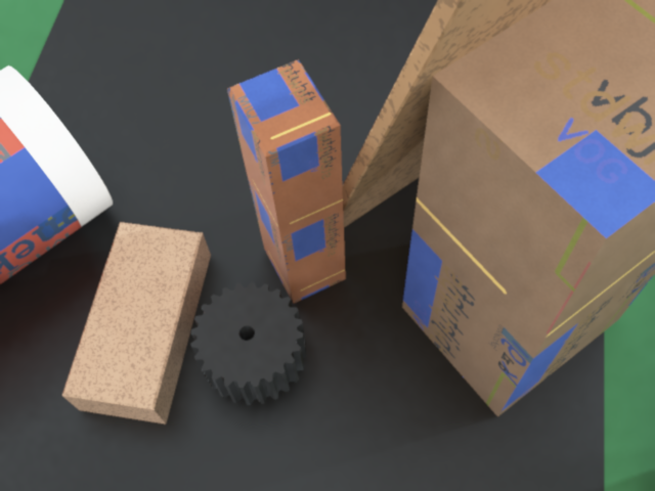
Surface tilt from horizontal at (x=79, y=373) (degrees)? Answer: approximately 0 degrees
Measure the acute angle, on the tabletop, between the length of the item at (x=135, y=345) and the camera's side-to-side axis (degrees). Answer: approximately 81 degrees
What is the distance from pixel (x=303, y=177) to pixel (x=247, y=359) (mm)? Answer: approximately 75 millimeters
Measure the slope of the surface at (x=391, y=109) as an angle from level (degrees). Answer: approximately 89 degrees
